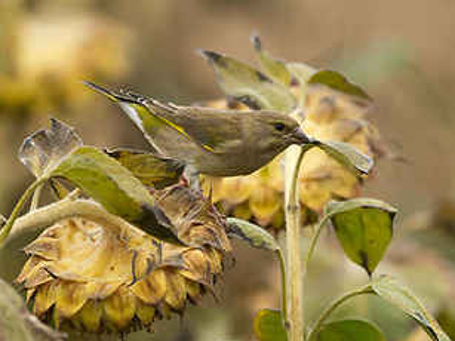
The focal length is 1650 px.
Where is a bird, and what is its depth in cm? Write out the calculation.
Pixel: (208, 132)
Edge pixels: (83, 82), (311, 141)
Size in pixels = √((311 − 83)² + (141 − 82)²) = 236 px
True size ≈ 15.1 cm
Distance = focal length × true size / size in pixels = 1650 × 15.1 / 236 = 105.6 cm
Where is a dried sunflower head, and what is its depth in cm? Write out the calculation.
Pixel: (125, 269)
Edge pixels: (27, 294), (227, 240)
Size in pixels = √((227 − 27)² + (294 − 240)²) = 207 px
True size ≈ 12.1 cm
Distance = focal length × true size / size in pixels = 1650 × 12.1 / 207 = 96.4 cm
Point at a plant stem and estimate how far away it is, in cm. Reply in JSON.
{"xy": [294, 255], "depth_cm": 104.4}
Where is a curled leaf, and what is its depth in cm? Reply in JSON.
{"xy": [8, 323], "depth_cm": 84.8}
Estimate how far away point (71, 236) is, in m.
0.990
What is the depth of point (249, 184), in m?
1.152
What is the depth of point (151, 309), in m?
0.957
